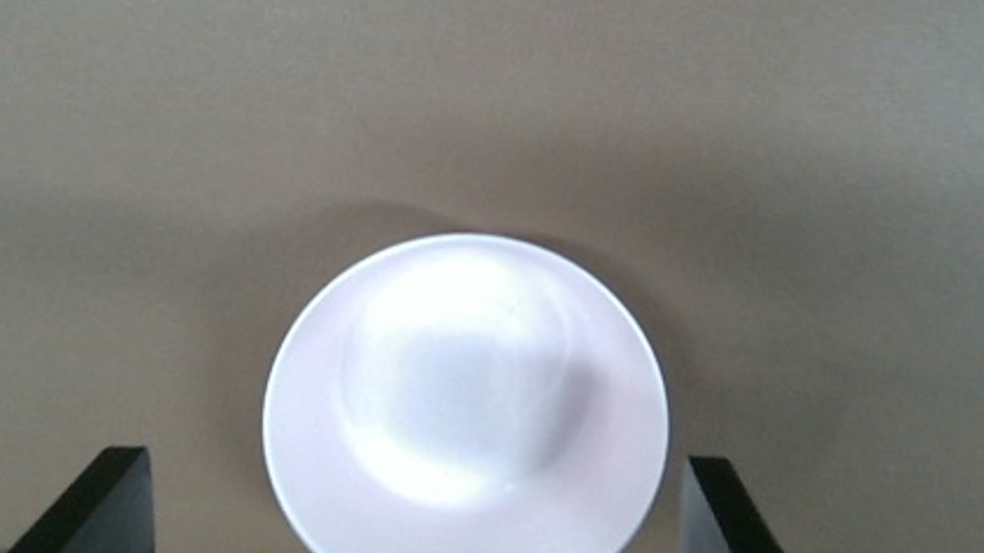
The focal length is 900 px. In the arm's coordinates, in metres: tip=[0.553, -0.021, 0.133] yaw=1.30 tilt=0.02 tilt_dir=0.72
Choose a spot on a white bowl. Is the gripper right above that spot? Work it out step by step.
White bowl: at (464, 424)
Spot straight below the gripper: (436, 319)
Error right in the image ≈ 0.008 m
Error up in the image ≈ -0.037 m
Image right, in the arm's axes = (cos(yaw), sin(yaw)) = (cos(1.30), sin(1.30)) = (0.267, 0.964)
Image up, in the arm's axes = (-sin(yaw), cos(yaw)) = (-0.964, 0.267)
Move = error right × image right + error up × image up = 0.008 × (0.267, 0.964) + (-0.037) × (-0.964, 0.267) = (0.038, -0.002) m
New position = tip + move = (0.553, -0.021) + (0.038, -0.002) = (0.591, -0.023) m
Distance to move = √(0.038² + (-0.002)²) = 0.038 m
Lined up (within 0.02 m)? 0.038 ≥ 0.02, so no
